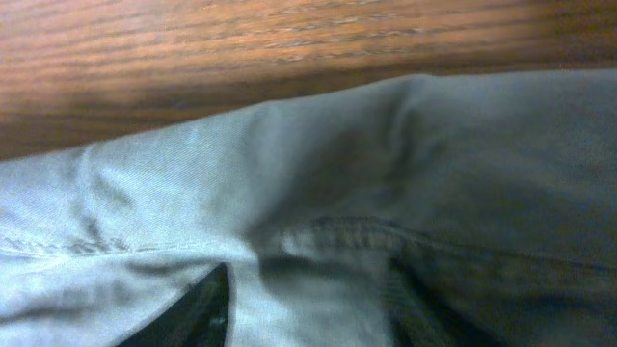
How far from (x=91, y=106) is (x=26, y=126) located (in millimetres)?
52

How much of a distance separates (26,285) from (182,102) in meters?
0.133

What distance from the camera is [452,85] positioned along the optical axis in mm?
89

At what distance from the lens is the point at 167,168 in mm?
122

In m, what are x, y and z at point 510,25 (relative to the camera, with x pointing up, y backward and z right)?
(0.041, -0.087, 0.057)

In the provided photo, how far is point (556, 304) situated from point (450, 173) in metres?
0.044

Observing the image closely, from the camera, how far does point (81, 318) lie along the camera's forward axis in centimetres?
14.7

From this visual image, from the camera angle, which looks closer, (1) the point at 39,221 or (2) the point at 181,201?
(2) the point at 181,201

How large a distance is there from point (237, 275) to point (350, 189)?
51 mm

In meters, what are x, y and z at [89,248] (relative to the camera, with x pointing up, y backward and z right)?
(-0.035, -0.142, -0.099)

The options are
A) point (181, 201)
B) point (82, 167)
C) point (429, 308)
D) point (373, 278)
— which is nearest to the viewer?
point (429, 308)

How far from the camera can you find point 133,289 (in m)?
0.134

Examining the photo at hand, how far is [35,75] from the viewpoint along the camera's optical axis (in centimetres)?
16.3

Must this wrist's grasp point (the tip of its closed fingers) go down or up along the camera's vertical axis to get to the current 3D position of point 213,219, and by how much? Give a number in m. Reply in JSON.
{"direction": "up", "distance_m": 0.018}

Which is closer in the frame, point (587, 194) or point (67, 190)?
point (587, 194)

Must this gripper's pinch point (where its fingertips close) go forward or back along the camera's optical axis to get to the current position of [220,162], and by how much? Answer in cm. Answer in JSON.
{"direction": "forward", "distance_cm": 1.8}

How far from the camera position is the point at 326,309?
9.9 cm

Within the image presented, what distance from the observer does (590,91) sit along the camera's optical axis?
0.259 feet

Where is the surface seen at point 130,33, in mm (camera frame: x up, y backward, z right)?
(61, -137, -77)

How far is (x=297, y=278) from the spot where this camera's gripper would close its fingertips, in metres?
0.008

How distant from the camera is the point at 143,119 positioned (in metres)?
0.137

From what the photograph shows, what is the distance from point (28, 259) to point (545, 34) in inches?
9.26

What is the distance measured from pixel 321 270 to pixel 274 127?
0.162ft

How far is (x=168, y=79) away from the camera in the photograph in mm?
131

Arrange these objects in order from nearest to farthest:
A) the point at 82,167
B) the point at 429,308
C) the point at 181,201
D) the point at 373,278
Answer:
the point at 429,308 → the point at 373,278 → the point at 181,201 → the point at 82,167

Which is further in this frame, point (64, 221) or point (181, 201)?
point (64, 221)

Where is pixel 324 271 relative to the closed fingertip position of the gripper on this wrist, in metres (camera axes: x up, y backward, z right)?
(0.003, -0.005, 0.006)
